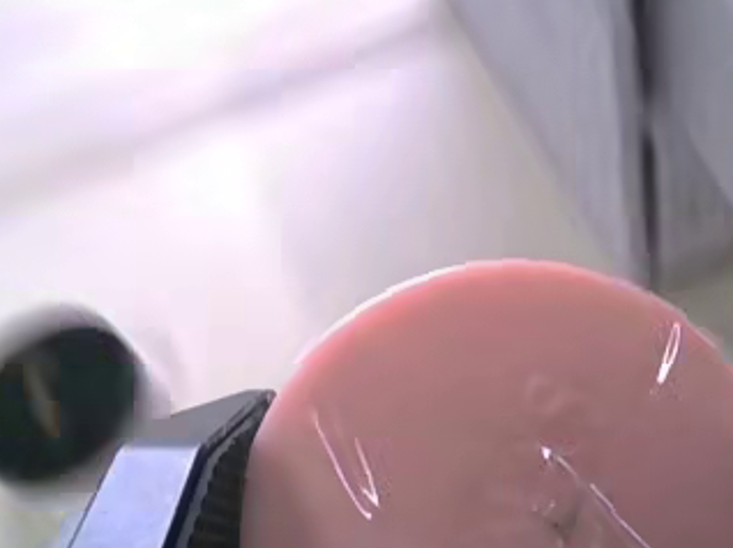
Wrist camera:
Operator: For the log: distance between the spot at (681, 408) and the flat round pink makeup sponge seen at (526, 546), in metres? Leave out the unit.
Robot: 0.019
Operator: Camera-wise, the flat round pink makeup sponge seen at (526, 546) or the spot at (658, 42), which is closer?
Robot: flat round pink makeup sponge seen at (526, 546)
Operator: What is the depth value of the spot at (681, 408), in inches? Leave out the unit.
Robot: 3.2
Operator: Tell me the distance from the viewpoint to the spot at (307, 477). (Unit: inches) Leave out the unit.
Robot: 3.2
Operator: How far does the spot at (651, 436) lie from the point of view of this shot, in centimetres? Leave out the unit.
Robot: 7.9
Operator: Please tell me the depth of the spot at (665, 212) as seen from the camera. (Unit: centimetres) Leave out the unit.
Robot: 21.8
